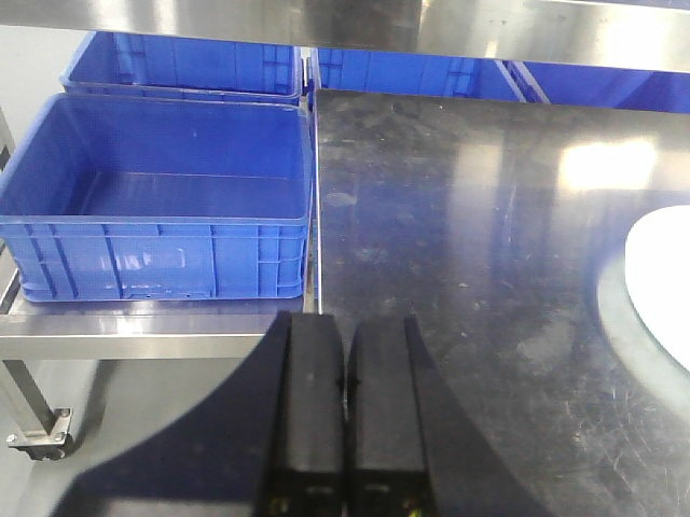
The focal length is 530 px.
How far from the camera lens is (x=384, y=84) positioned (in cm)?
107.4

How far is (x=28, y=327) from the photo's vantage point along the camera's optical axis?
28.93 inches

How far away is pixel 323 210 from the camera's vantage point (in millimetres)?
392

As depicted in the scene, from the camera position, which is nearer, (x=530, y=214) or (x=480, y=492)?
(x=480, y=492)

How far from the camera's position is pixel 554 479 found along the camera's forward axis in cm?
26.2

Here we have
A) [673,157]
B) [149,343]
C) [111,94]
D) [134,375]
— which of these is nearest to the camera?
[673,157]

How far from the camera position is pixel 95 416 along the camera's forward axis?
3.482 ft

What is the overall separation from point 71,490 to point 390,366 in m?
0.06

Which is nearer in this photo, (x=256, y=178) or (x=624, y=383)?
(x=624, y=383)

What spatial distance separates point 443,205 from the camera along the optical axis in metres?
0.41

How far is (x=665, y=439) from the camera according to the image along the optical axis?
0.929 ft

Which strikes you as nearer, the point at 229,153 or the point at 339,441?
the point at 339,441

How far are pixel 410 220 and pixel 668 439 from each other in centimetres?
20.1

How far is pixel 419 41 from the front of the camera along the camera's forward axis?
1.579ft

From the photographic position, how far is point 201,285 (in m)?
0.79

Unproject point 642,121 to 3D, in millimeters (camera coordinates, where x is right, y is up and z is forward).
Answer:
(305, 111, 537)

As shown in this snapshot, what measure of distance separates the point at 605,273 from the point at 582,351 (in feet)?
0.26

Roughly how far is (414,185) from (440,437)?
352mm

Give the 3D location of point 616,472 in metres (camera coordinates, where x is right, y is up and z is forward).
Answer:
(0.140, -0.119, 0.268)

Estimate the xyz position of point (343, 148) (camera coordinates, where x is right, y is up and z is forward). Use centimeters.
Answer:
(0.8, 7.2, 45.4)

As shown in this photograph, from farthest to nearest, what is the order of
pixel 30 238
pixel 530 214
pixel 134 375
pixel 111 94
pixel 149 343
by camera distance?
pixel 134 375 > pixel 111 94 > pixel 149 343 > pixel 30 238 > pixel 530 214

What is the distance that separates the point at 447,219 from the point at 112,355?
57.3 cm

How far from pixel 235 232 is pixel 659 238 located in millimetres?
493
